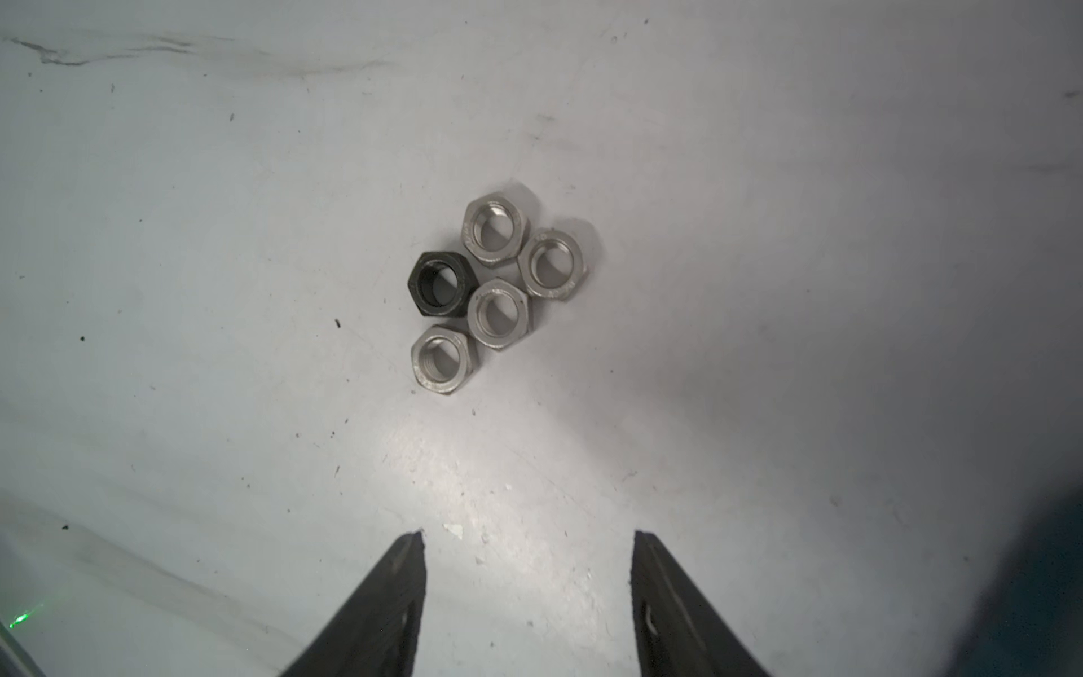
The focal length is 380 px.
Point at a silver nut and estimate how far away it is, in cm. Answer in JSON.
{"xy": [498, 288], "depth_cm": 14.2}
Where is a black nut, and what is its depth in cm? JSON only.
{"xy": [434, 262], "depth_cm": 14.3}
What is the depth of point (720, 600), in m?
0.14
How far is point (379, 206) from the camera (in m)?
0.16
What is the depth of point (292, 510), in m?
0.17
